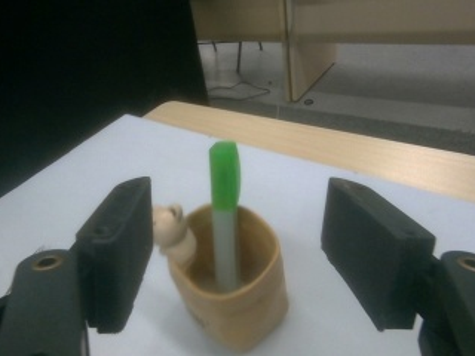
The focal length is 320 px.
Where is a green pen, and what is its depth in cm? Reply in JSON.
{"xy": [223, 152], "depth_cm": 19.2}
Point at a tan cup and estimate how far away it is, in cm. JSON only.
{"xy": [241, 315], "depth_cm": 19.2}
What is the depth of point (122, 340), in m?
0.251
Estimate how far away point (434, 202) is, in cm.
28.7
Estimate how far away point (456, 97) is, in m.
1.443
